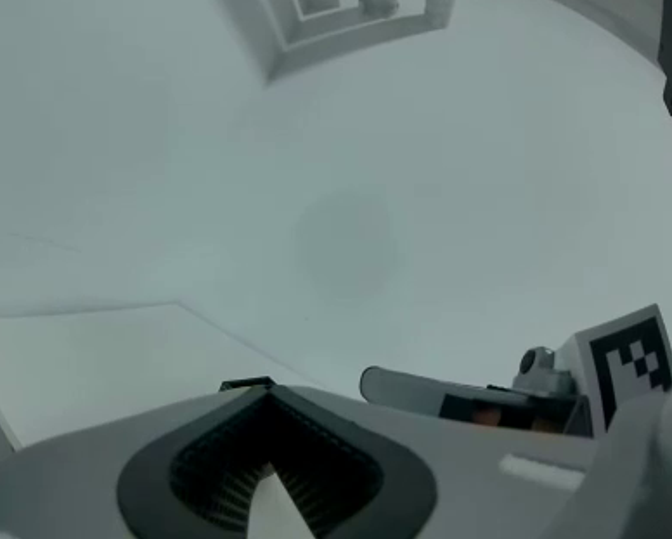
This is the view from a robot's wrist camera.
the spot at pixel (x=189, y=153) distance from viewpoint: 57 cm
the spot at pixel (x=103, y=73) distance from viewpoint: 27 cm
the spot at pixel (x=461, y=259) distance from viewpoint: 70 cm
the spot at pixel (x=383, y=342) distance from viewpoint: 71 cm
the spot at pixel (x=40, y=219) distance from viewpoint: 26 cm
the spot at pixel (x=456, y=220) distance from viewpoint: 70 cm
